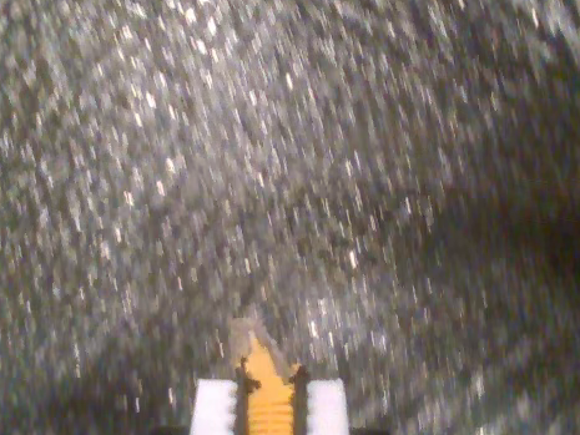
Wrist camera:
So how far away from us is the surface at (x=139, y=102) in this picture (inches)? 11.5 in
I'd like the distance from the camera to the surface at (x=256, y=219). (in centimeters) 28.8 cm
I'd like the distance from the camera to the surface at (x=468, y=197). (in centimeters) 29.3 cm
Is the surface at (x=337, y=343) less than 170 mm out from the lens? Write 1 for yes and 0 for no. 0
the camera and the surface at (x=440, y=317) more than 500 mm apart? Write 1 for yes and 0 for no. 0
